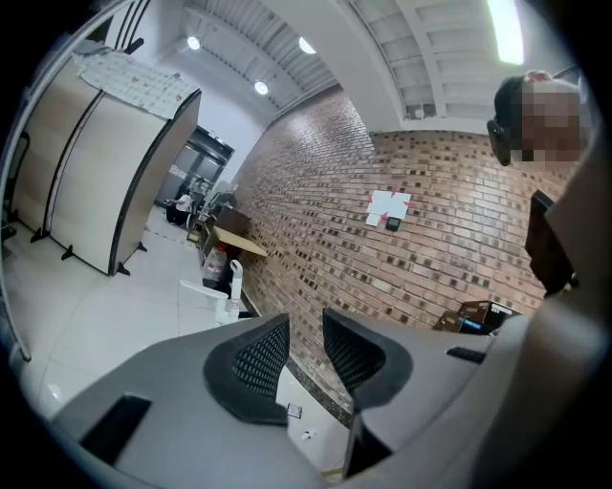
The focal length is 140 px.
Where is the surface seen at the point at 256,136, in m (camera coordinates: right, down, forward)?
(-2.092, -4.371, 5.042)

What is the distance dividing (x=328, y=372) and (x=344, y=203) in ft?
4.351

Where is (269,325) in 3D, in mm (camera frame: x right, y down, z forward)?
(-27, 60, 92)

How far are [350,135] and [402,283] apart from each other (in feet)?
5.780

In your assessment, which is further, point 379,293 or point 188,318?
point 188,318

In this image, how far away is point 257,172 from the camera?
3.212 m

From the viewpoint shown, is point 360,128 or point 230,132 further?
point 230,132

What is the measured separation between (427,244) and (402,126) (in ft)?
4.058

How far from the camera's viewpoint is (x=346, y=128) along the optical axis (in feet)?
5.353

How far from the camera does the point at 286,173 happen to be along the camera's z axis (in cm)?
217.2

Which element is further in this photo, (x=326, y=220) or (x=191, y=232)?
(x=191, y=232)

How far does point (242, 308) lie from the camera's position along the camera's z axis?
4.992ft

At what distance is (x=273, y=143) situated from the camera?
340.3 centimetres

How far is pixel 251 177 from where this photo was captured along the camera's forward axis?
3361mm

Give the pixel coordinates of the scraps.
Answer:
[295,411]

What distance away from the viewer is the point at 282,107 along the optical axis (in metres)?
4.715

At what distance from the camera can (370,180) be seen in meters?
1.133

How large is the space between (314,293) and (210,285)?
1.329 meters
